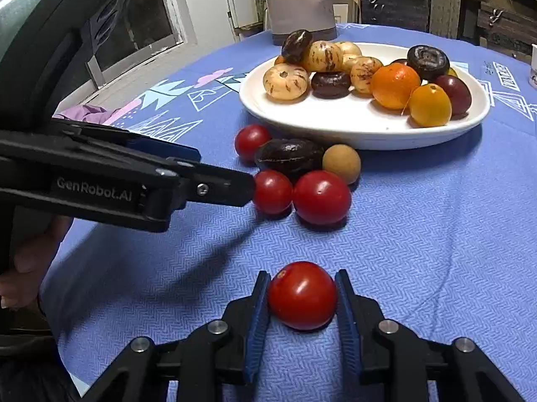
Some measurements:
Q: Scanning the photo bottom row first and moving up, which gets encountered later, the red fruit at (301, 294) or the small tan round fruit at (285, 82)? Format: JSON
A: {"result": "the small tan round fruit"}
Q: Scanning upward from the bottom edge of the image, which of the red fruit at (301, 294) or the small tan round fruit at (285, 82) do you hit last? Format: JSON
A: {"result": "the small tan round fruit"}
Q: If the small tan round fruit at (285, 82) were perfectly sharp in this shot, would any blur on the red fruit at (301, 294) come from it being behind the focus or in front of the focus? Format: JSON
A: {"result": "in front of the focus"}
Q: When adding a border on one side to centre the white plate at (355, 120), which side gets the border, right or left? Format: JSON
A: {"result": "right"}
